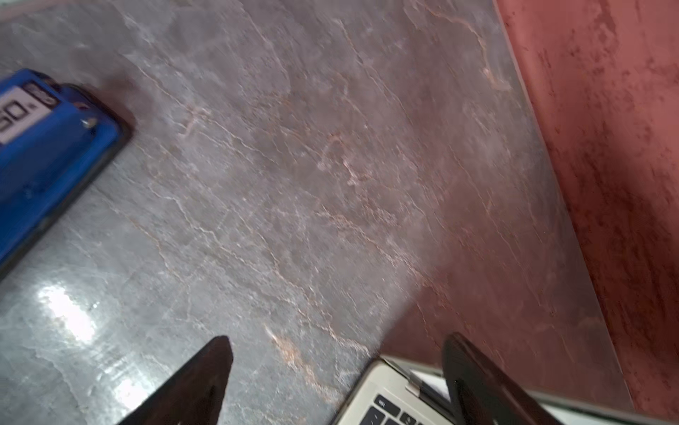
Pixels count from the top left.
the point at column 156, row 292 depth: 143 millimeters.
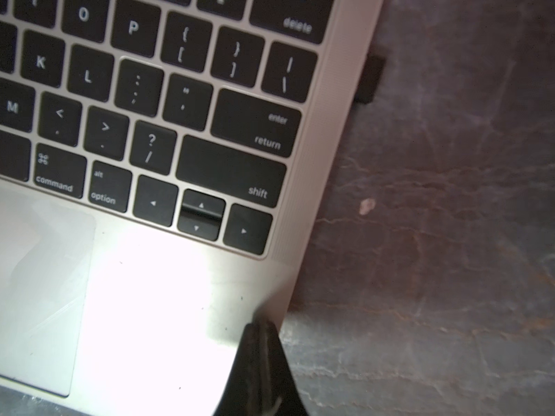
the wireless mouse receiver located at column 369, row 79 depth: 88 millimeters.
